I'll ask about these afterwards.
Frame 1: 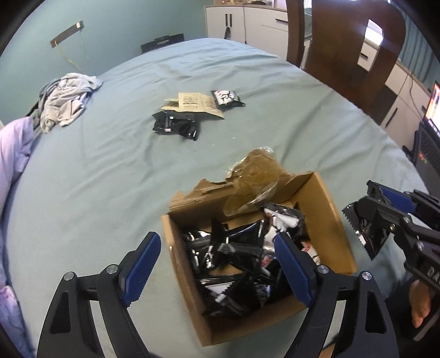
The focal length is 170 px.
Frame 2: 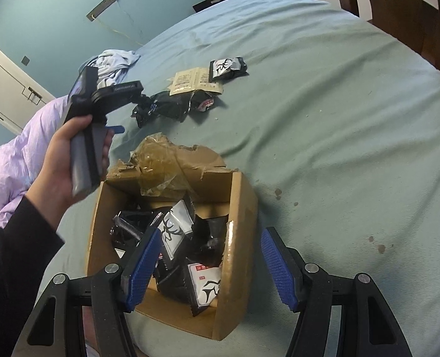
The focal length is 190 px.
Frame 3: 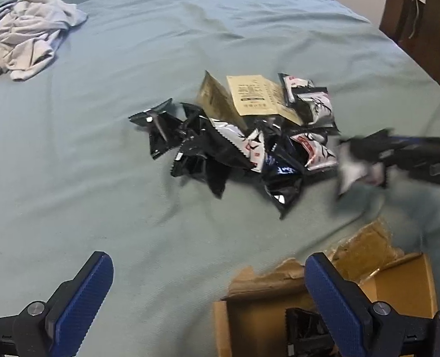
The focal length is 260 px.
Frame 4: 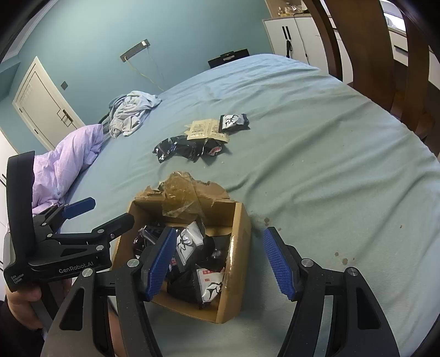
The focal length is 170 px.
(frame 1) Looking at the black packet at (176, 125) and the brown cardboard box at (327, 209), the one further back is the black packet.
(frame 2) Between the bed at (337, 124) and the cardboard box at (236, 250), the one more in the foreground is the cardboard box.
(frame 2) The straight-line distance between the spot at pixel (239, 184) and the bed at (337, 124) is 133 millimeters.
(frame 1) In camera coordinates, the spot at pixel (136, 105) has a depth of 343 millimeters.
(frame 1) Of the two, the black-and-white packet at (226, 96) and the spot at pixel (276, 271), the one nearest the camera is the spot at pixel (276, 271).
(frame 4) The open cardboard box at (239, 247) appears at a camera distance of 167 millimeters.
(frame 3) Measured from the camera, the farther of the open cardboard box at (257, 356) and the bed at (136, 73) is the bed.
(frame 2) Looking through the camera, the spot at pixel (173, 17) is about 1235 millimeters away.
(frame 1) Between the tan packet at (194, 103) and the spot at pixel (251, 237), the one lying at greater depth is the tan packet at (194, 103).
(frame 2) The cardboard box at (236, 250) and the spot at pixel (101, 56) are 965 millimeters apart.
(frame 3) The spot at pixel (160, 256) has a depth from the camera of 218 millimeters.
